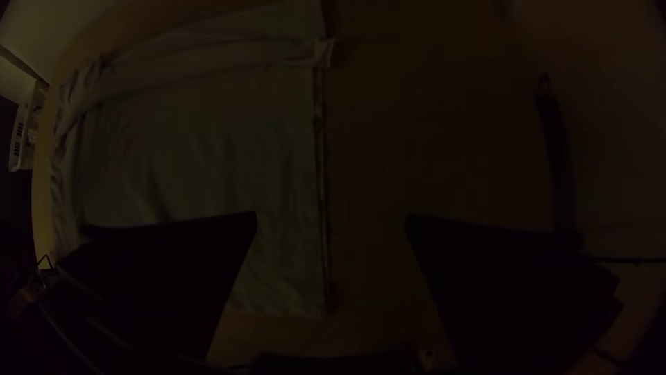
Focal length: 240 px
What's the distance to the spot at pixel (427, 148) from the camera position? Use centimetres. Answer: 24.1 cm
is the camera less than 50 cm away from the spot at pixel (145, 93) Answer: yes
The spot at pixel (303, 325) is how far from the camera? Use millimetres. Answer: 207 mm
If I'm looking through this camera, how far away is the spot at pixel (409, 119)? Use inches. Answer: 9.7 in
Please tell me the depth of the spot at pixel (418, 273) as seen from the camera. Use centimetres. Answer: 21.7 cm
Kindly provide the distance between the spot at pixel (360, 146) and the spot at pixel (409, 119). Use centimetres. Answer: 6.3 cm
